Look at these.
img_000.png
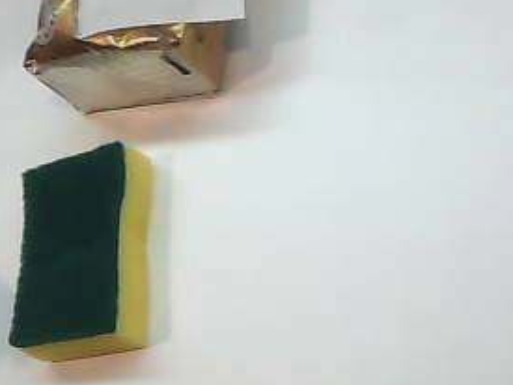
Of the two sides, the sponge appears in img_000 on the left.
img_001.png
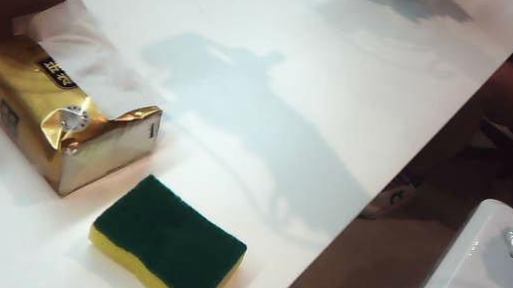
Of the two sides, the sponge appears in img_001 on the left.
